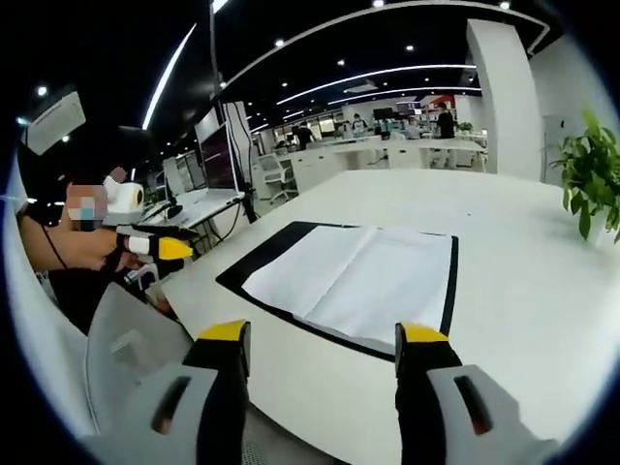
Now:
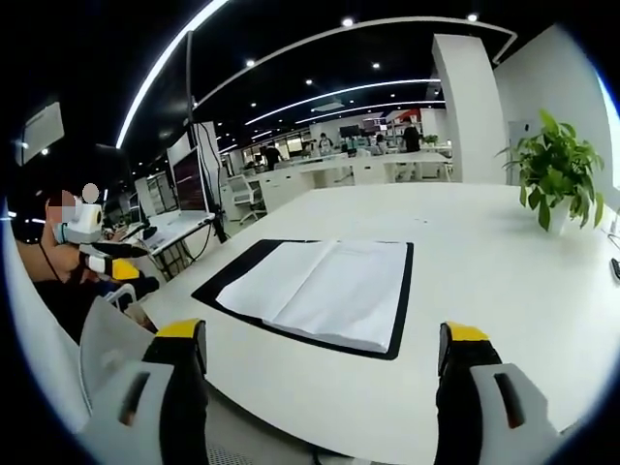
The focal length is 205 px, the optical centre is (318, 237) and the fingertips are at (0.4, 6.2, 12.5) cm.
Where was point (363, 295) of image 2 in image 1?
[408, 294]
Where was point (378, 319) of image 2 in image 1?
[423, 323]
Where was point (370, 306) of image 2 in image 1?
[415, 307]
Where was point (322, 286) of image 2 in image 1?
[361, 279]
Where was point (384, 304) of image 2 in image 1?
[430, 305]
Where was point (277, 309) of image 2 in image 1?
[311, 303]
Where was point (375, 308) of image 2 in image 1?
[420, 310]
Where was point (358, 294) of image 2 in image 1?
[402, 292]
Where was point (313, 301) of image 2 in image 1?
[352, 297]
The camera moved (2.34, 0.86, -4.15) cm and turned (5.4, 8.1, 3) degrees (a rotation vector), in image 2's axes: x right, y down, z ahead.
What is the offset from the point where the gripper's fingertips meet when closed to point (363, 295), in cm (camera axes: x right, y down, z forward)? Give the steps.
Same point in image 1: (408, 294)
Lens distortion: too large to triangulate
Depth by eye ≈ 33.0 cm
Right of the camera ≈ 7.6 cm
Down from the camera ≈ 9.9 cm
Offset = (right, down, depth) − fingertips = (7.6, 9.9, 33.0) − (0.4, 6.2, 12.5) = (7.2, 3.7, 20.5) cm
If I closed now, would that point be between the fingertips? no
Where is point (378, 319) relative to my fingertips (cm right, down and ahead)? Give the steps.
Same point in image 1: (423, 323)
Lens distortion: too large to triangulate
Depth by eye ≈ 27.3 cm
Right of the camera ≈ 8.7 cm
Down from the camera ≈ 11.9 cm
Offset = (right, down, depth) − fingertips = (8.7, 11.9, 27.3) − (0.4, 6.2, 12.5) = (8.3, 5.7, 14.8) cm
If I closed now, would that point be between the fingertips? no
